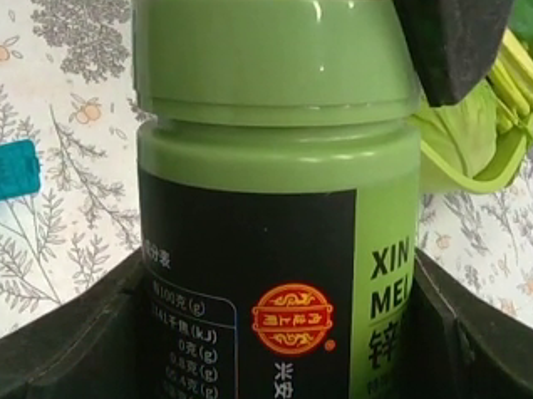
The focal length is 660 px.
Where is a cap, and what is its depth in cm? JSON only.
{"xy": [247, 61], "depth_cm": 9.0}
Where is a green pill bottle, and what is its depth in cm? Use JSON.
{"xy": [280, 150], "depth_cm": 9.3}
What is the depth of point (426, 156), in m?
0.45
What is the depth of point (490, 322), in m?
0.10
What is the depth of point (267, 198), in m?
0.09
